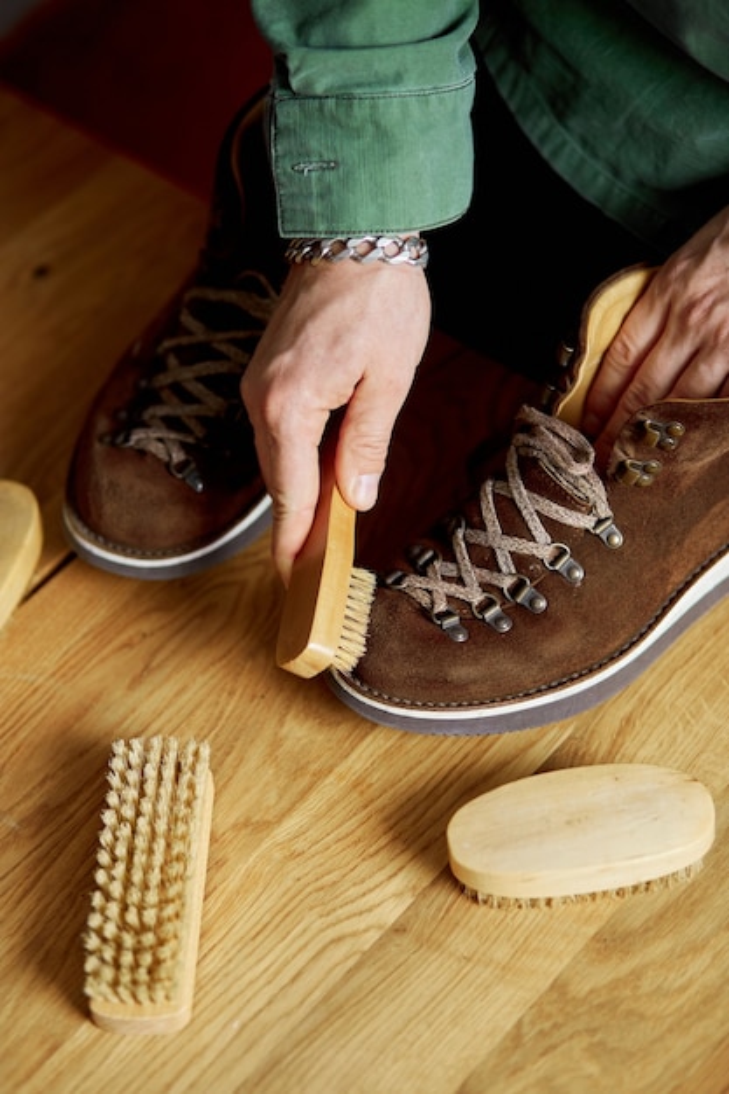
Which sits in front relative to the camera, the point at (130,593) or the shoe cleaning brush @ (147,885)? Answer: the shoe cleaning brush @ (147,885)
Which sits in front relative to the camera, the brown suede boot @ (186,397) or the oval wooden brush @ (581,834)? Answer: the oval wooden brush
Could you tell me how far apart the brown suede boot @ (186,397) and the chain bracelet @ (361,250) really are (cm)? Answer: 18.4 centimeters
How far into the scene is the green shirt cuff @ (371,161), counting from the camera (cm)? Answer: 102.3 centimeters
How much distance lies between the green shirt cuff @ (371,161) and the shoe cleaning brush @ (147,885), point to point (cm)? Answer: 36.5 centimeters
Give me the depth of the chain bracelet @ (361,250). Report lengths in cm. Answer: 103.3 centimeters
